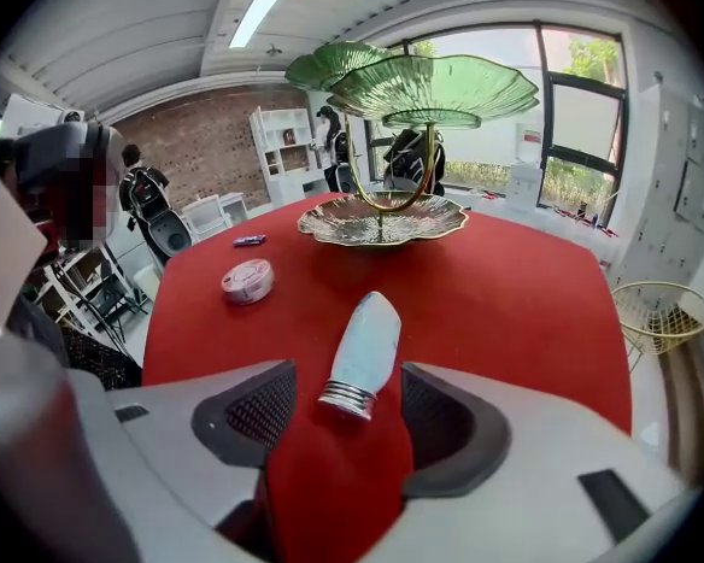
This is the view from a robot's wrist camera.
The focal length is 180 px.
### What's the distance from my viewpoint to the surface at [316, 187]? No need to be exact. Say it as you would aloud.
Three hundred thirty-six centimetres.

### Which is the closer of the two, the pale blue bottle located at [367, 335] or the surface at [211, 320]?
The pale blue bottle located at [367, 335].

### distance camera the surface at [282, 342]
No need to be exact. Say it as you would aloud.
Sixteen centimetres.

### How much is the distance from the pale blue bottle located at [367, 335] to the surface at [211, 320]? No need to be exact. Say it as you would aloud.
Nineteen centimetres.

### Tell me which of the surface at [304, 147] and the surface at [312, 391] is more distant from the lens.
The surface at [304, 147].

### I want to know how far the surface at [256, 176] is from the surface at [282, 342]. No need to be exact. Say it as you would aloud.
Three hundred fifty-one centimetres.

